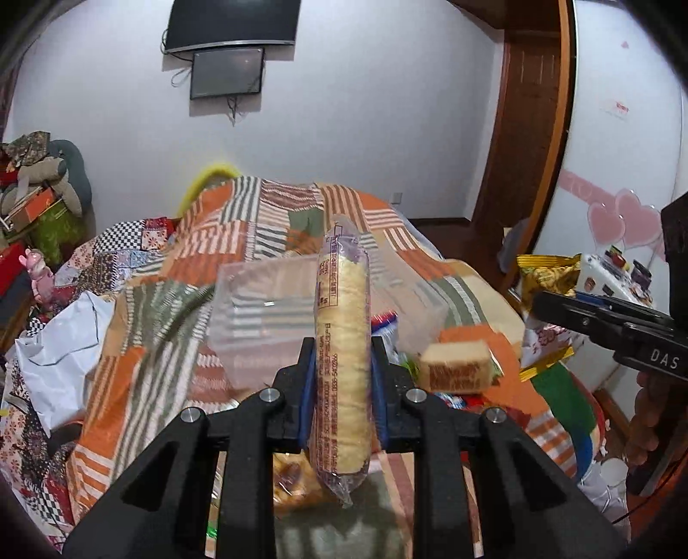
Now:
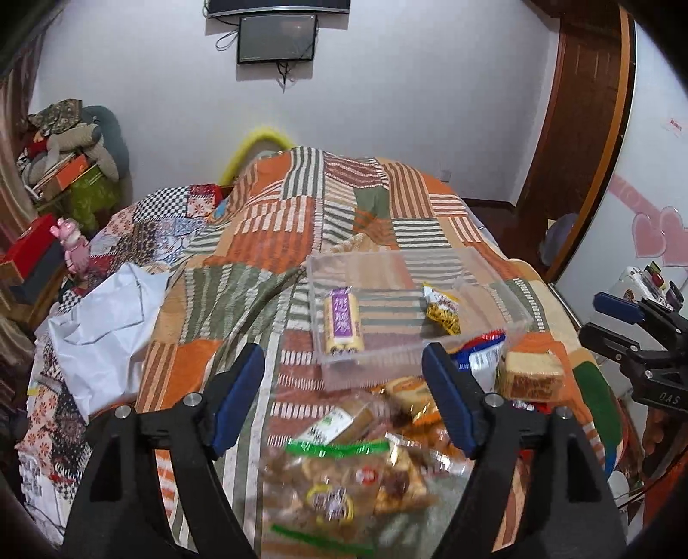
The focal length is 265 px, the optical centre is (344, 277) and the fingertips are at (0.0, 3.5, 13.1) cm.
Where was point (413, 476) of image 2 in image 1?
[306, 469]
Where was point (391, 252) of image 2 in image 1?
[312, 263]
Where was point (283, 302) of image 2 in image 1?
[204, 312]
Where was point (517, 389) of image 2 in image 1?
[437, 381]
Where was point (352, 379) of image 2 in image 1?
[258, 376]
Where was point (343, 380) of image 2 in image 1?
[249, 378]
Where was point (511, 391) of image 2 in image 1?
[431, 384]
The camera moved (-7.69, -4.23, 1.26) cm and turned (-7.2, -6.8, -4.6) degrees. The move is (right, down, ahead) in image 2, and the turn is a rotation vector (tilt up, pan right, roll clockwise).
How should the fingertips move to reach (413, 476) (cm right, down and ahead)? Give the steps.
In image 1: (306, 469)
Lens distortion: too large to triangulate
Depth by eye ≈ 16.8 cm
Right of the camera ≈ 5.7 cm
Down from the camera ≈ 16.5 cm
Offset = (right, down, depth) - fingertips = (5.7, 16.5, 16.8) - (0.0, 3.5, 13.1) = (5.7, 13.0, 3.7) cm
Between the fingers? no
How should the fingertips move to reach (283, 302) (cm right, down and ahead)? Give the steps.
In image 1: (204, 312)
Lens distortion: too large to triangulate
Depth by eye ≈ 35.0 cm
Right of the camera ≈ -8.3 cm
Down from the camera ≈ 3.4 cm
Offset = (right, down, depth) - fingertips = (-8.3, 3.4, 35.0) - (0.0, 3.5, 13.1) = (-8.3, -0.1, 21.9) cm
Between the fingers? no
